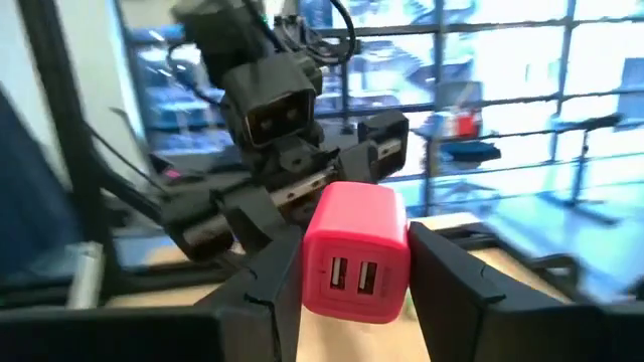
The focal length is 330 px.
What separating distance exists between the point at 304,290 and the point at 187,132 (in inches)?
136.62

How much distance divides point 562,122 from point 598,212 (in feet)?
2.839

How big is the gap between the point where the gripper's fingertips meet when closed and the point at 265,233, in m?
0.106

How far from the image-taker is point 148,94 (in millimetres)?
3117

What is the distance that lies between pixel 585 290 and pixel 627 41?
14.557ft

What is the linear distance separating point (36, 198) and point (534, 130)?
147.23 inches

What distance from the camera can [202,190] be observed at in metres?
0.212

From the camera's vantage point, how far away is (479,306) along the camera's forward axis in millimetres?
61

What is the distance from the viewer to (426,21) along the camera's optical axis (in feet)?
10.809

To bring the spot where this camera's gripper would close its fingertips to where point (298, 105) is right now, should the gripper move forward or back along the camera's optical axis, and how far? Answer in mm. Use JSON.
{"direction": "forward", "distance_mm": 100}

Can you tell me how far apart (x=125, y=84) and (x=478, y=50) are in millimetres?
3521

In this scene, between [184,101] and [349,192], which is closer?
[349,192]

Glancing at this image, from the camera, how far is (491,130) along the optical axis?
232.7cm

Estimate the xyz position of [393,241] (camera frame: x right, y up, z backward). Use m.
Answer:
(0.017, -0.016, -0.087)

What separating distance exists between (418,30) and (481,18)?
2.218 feet

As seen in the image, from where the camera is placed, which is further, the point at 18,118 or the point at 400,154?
the point at 18,118

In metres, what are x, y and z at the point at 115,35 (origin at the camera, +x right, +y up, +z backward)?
(-1.869, 1.273, -2.826)

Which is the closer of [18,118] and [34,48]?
[34,48]

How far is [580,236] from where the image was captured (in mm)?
2366

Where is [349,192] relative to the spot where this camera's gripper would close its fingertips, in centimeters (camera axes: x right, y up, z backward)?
(-0.3, 1.5, 0.0)

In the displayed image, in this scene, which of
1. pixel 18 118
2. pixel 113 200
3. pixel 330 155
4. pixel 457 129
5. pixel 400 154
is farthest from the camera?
pixel 18 118

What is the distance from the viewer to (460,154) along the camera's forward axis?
2823mm

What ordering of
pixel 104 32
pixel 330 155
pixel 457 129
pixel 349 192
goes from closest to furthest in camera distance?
1. pixel 349 192
2. pixel 330 155
3. pixel 457 129
4. pixel 104 32

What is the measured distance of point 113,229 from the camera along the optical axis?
0.545 meters

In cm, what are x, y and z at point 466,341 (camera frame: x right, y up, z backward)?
(2.8, -3.3, -6.6)

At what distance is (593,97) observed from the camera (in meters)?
3.614

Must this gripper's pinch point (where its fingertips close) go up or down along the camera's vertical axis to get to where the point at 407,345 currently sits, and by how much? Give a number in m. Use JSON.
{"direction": "down", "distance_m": 0.196}
